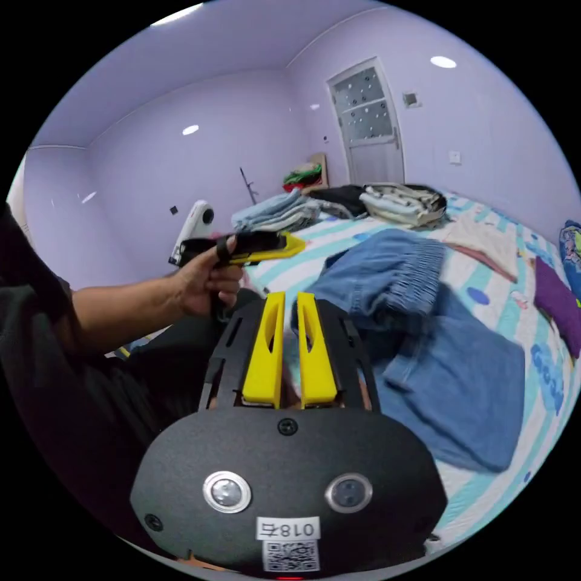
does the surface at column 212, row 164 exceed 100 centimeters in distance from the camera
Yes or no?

Yes

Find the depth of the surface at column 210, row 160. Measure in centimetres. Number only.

217

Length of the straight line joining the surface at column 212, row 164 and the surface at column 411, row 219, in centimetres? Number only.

309

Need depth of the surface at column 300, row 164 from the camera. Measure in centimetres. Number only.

270

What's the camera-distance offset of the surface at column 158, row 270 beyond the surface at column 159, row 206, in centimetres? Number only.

53

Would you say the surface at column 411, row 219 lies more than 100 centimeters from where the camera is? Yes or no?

No

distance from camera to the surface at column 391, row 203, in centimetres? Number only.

75

